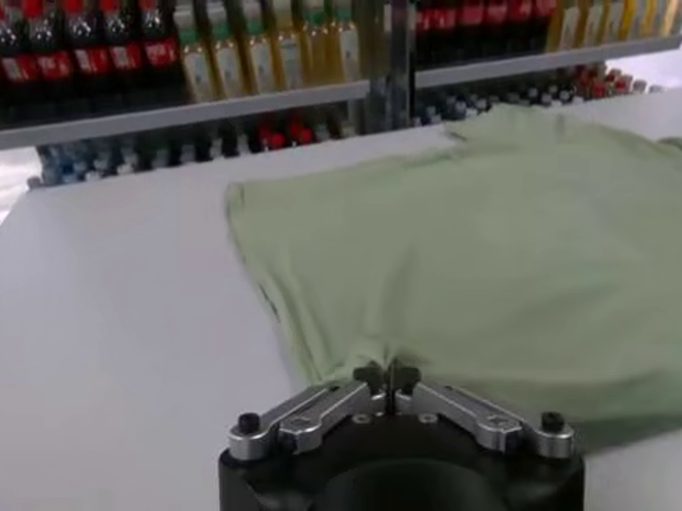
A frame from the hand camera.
Query: Check if the surface at x=70, y=35 is closer to camera than the surface at x=281, y=293.
Result: no
Query: Check if the surface at x=171, y=111 is closer to camera than the surface at x=622, y=150.
Result: no
Query: Check if the surface at x=539, y=179 is closer to camera than the surface at x=663, y=346.
Result: no
Query: Check whether the distance from the camera to the surface at x=245, y=211 exceeds 0.37 m.
Result: yes
Query: Please estimate how far the surface at x=171, y=111 lies from the surface at x=663, y=346. [metres] Number only.
Result: 1.048
